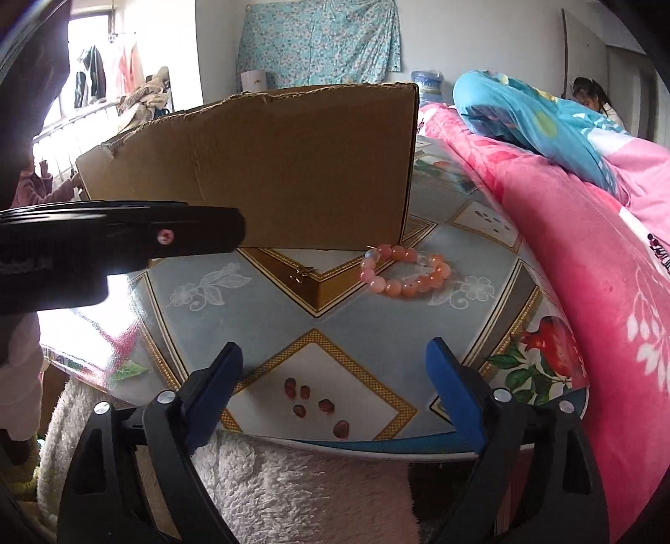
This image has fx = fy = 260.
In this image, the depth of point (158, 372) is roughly 11 cm.
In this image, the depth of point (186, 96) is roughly 130 cm.
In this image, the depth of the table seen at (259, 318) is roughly 14 cm.
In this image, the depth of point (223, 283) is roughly 16 cm.
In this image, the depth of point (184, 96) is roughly 130 cm.
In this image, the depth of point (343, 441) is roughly 9 cm.
